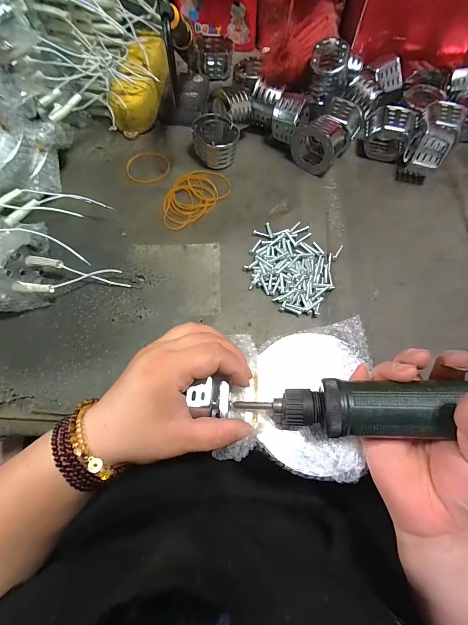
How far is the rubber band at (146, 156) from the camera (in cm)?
37.9
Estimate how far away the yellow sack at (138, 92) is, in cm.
40.4
